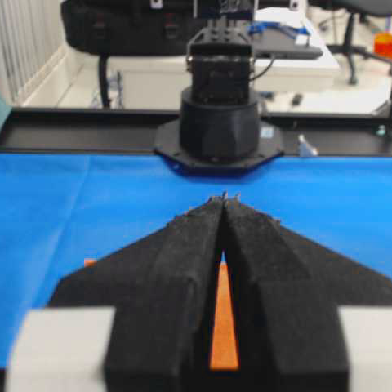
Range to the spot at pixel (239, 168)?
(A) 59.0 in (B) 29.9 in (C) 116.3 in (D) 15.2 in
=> B
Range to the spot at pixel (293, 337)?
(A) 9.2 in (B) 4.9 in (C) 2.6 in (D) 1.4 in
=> C
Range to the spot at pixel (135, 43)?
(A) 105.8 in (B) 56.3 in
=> B
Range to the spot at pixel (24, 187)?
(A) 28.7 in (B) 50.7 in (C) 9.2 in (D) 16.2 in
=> A
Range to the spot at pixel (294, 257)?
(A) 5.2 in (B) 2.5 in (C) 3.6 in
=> C
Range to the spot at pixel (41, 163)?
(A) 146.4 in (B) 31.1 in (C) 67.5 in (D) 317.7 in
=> B
